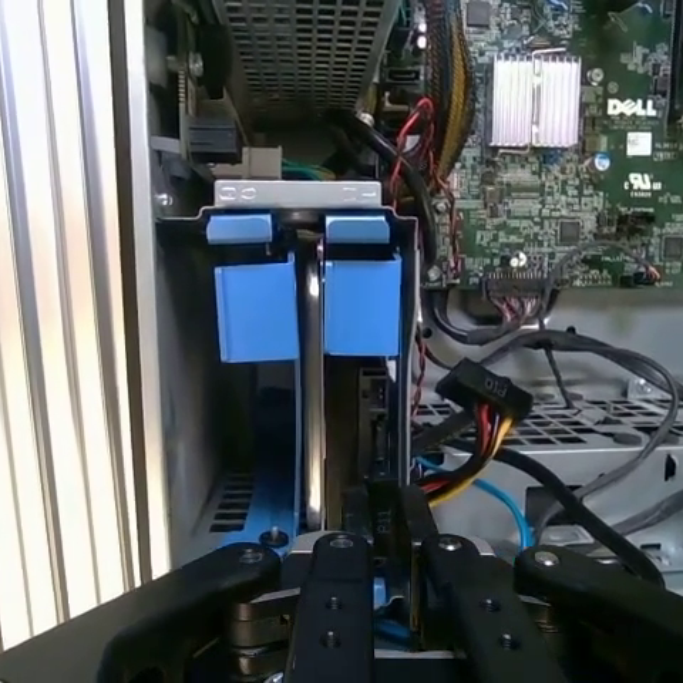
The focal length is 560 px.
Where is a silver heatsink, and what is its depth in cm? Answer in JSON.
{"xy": [535, 88], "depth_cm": 27.9}
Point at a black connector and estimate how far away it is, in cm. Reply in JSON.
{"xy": [470, 384], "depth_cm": 16.2}
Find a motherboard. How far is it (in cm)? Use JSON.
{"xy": [672, 181], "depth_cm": 29.6}
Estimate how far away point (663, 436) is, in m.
0.23
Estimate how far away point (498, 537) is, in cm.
22.6
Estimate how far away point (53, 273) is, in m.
0.30
